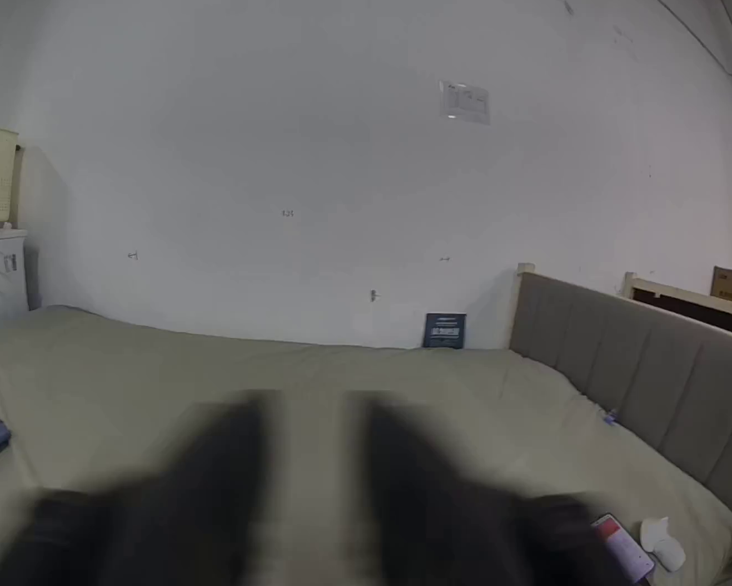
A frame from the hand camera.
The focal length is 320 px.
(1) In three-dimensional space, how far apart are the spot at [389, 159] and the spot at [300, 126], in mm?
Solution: 349 mm
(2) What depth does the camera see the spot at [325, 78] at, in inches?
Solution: 38.8 in
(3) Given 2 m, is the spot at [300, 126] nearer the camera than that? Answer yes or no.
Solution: yes
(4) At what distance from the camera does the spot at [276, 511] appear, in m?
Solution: 0.398 m
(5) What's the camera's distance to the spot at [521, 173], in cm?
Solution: 116.7 cm
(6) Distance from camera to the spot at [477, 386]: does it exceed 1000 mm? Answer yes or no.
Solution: no
